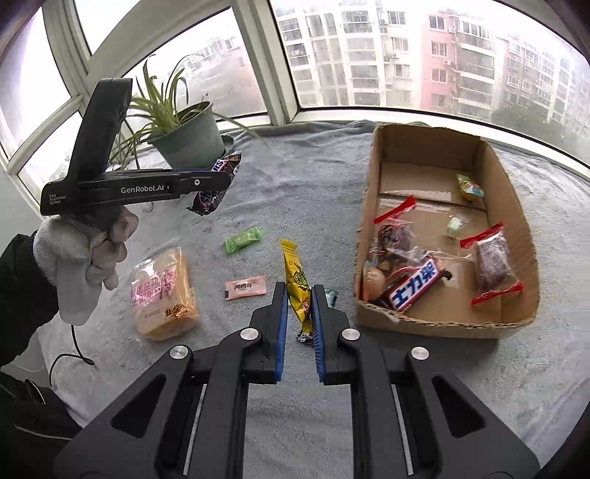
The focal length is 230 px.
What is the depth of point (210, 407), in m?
0.046
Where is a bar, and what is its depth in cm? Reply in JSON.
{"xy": [210, 200], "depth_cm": 21.6}
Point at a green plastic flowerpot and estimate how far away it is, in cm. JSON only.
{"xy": [188, 138], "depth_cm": 35.0}
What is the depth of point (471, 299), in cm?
16.6
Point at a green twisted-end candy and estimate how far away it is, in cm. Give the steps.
Pixel: (243, 240)
Opposite edges: (224, 247), (262, 231)
Apparent span = √((262 − 224)² + (247 − 231)²) = 41 px
Real span ≈ 5.4 cm
Distance from the camera = focal length × real span ÷ apparent span = 230 × 5.4 ÷ 41 = 30.3 cm
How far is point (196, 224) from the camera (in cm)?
33.0
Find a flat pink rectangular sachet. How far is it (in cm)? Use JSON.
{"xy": [245, 287], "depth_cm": 23.8}
